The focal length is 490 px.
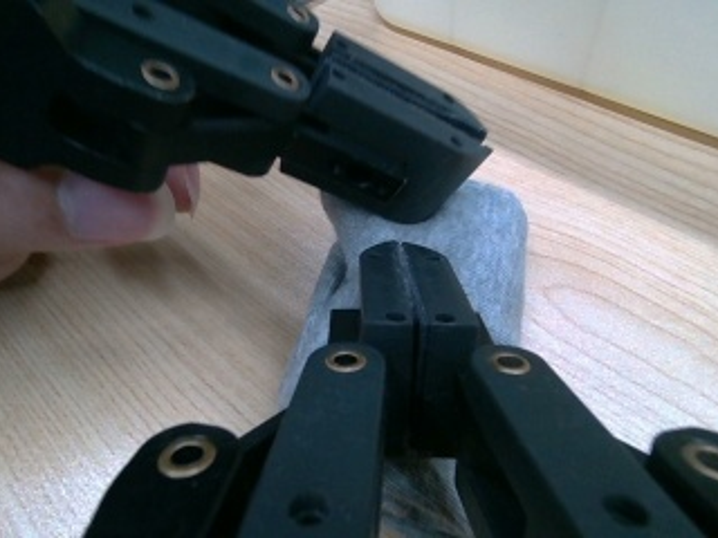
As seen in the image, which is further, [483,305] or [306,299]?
[306,299]

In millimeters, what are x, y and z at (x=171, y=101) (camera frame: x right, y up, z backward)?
(-27, 24, -69)

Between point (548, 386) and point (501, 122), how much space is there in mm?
136

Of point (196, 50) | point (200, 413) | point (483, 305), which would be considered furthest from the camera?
point (200, 413)

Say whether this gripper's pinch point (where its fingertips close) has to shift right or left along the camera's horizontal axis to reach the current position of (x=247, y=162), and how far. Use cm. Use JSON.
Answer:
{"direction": "left", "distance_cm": 2.9}

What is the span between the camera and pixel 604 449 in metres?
0.052

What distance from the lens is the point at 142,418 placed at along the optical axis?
0.120 m

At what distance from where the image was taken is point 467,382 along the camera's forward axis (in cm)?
6.9

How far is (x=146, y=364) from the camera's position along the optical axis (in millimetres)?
130

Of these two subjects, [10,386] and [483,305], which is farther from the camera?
[10,386]

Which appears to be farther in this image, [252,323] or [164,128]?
[252,323]

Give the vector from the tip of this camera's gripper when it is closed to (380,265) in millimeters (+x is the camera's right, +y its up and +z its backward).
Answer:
(-5, 7, 24)

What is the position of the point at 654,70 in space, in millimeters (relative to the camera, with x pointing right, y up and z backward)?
(95, 64, -156)

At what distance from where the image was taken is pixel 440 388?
7.5 cm

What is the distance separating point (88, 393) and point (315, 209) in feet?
0.273

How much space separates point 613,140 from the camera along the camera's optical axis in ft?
0.550

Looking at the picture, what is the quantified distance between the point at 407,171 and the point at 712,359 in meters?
0.091

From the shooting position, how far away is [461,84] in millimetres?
194

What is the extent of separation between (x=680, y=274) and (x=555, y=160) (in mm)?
54

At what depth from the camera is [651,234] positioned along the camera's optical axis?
0.142 m

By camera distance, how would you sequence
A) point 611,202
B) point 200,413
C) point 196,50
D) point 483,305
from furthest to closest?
point 611,202 → point 200,413 → point 483,305 → point 196,50

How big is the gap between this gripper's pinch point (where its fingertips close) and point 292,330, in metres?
0.035

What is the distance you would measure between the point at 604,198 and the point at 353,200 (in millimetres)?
97

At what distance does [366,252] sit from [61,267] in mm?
112

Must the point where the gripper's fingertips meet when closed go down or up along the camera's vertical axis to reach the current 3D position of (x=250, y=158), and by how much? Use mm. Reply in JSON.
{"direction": "up", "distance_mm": 27}

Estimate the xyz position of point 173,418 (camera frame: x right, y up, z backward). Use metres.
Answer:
(-0.046, -0.037, -0.120)

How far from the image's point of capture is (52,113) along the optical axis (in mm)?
74
